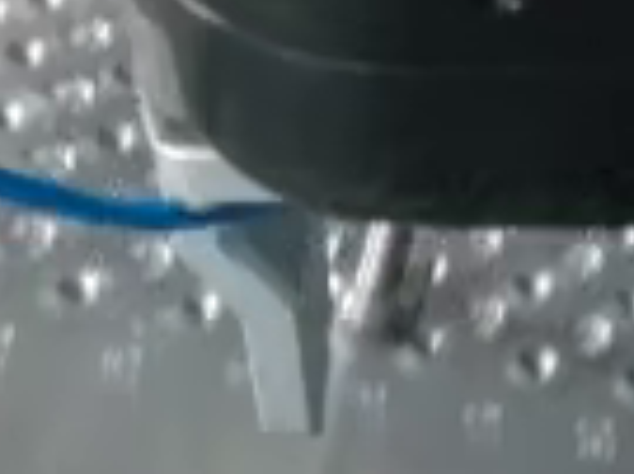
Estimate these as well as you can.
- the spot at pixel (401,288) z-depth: 25.7 cm
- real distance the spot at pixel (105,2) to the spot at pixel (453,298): 10.1 cm
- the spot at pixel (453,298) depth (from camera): 25.9 cm
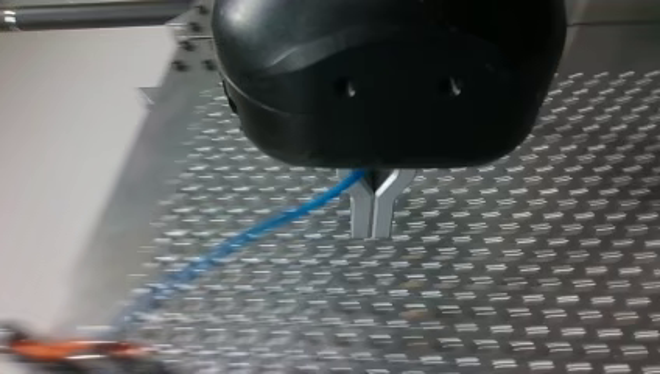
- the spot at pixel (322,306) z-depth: 29.8 cm
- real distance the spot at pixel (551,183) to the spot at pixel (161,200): 28.7 cm
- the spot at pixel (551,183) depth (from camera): 33.5 cm
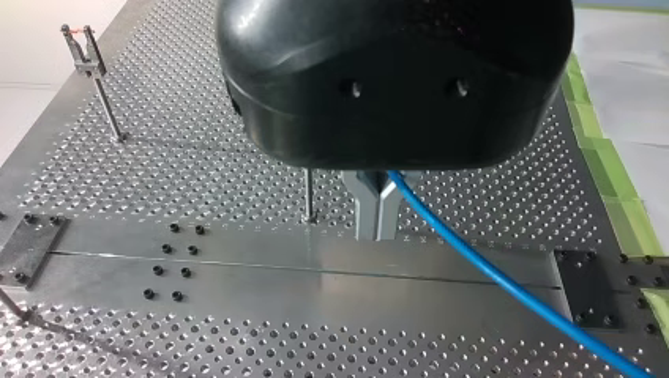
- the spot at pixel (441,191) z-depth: 62.8 cm
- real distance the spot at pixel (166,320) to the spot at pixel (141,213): 15.7 cm
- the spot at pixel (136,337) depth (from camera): 48.1 cm
